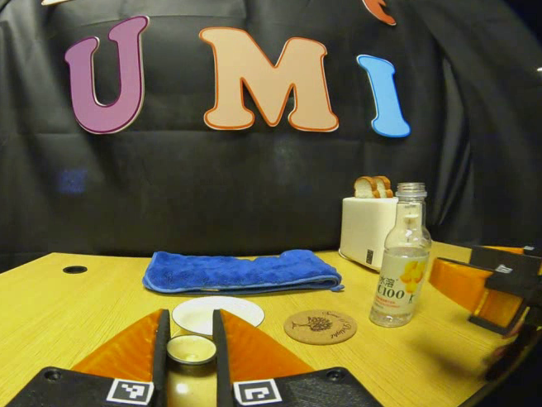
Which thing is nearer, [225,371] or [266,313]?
[225,371]

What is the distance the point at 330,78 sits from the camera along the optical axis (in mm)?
637

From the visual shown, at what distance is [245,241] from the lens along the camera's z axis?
63.7 centimetres

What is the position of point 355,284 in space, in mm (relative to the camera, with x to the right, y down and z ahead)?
(161, 161, 443)

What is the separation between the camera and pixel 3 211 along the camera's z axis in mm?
407

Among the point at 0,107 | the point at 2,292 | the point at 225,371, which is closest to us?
the point at 225,371

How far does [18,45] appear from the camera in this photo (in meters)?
0.36

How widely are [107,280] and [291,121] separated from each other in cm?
56.6

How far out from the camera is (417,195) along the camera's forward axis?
0.27 m

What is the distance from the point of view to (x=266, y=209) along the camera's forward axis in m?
0.64

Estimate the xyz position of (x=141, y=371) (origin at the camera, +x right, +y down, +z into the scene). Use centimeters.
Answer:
(-4.3, 7.4, 7.3)

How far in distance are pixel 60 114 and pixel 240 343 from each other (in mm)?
695

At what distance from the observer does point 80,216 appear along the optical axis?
1.680ft

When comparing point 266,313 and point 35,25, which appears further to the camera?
point 35,25

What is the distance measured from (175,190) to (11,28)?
0.82 metres

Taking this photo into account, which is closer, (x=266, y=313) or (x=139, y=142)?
(x=266, y=313)

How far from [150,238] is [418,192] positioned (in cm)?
55.6

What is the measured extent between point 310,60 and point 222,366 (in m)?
0.74

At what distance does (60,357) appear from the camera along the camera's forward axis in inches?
5.93

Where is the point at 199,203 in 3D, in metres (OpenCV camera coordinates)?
(-0.164, 0.001, 0.592)

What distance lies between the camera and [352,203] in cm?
60.6

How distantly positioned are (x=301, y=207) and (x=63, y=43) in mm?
836

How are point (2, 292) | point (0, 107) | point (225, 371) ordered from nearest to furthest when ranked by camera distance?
point (225, 371)
point (2, 292)
point (0, 107)
